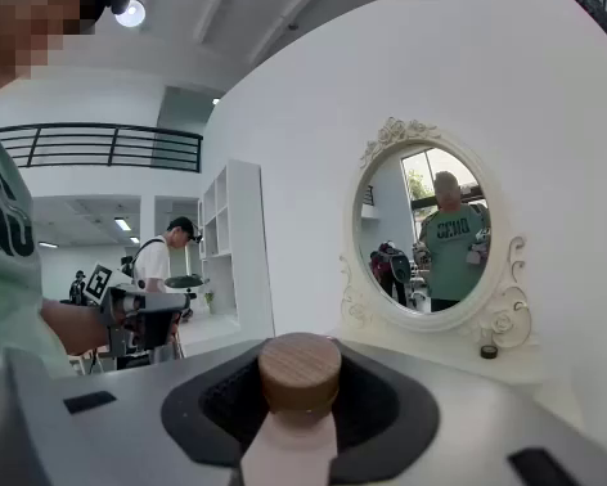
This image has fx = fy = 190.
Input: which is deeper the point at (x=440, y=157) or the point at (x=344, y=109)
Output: the point at (x=344, y=109)
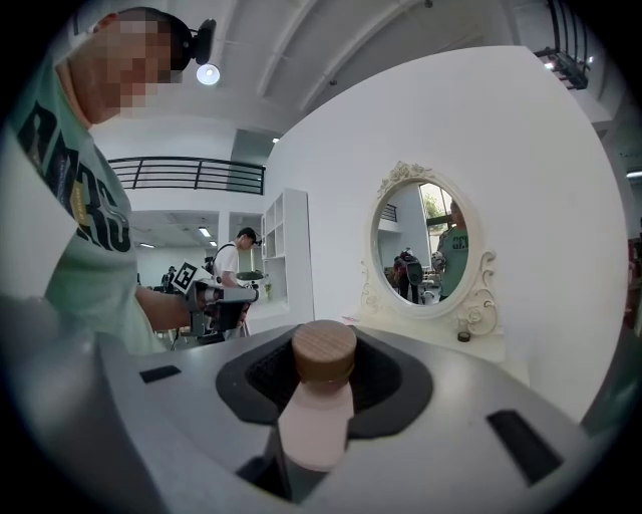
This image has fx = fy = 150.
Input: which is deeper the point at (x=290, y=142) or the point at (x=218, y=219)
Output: the point at (x=218, y=219)
